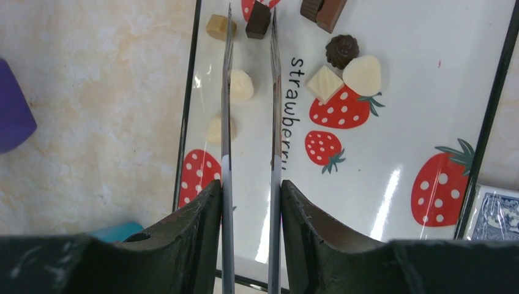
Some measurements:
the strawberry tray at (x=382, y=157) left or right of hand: Right.
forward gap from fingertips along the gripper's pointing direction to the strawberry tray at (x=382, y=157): 0.07 meters.
